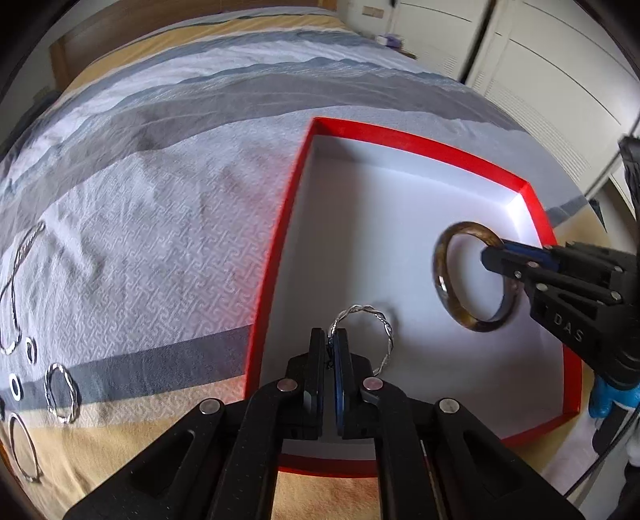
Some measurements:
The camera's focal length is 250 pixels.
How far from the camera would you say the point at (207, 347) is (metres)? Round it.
approx. 0.11 metres
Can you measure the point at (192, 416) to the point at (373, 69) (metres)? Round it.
approx. 0.52 metres
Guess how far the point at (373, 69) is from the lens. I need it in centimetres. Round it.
approx. 34 centimetres
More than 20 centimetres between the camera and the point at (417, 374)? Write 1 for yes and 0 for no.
0
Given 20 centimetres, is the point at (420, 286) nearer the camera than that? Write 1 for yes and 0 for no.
1
